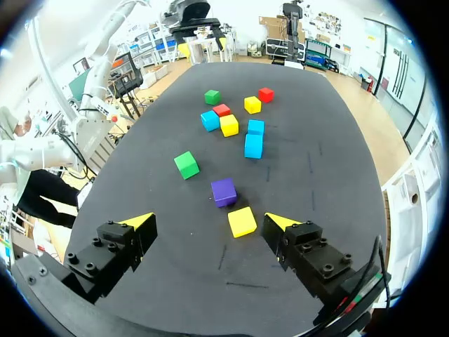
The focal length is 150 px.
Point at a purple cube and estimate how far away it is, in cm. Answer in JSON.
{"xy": [224, 191], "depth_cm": 19.9}
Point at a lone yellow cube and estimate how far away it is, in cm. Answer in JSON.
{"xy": [242, 222], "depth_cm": 17.0}
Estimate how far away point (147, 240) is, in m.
0.09
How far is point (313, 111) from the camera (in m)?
0.32
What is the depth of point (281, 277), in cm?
14.0
